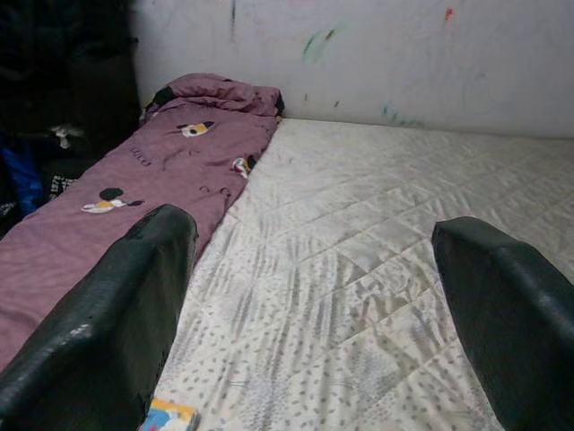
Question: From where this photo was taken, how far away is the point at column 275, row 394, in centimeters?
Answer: Close to 48.8 cm.

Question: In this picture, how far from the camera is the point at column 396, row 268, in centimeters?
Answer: 71.2 cm from the camera.

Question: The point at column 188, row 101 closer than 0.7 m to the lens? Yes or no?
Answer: no

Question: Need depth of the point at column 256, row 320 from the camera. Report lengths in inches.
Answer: 23.3 in from the camera.

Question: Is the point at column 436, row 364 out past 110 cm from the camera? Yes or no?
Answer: no

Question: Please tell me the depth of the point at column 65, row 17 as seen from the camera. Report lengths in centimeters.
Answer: 97.5 cm, roughly.

